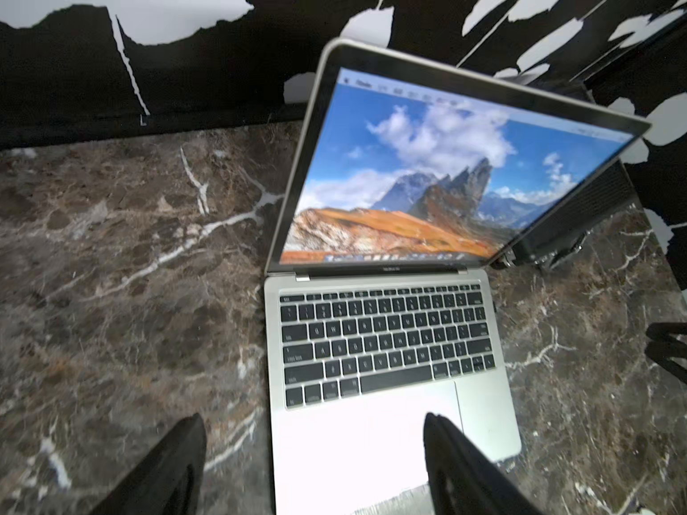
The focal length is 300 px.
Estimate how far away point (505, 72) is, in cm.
52.4
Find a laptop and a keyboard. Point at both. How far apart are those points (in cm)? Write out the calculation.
Laptop: at (441, 154), depth ~ 22.6 cm
Keyboard: at (366, 340), depth ~ 33.1 cm
Difference in the image plane ~ 16.2 cm
Depth difference = 33.1 - 22.6 = 10.5 cm
Total distance = sqrt(difference in the image plane**2 + depth difference**2) = sqrt(16.2**2 + 10.5**2) = 19.3 cm
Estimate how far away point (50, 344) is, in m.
0.243
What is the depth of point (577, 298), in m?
0.475
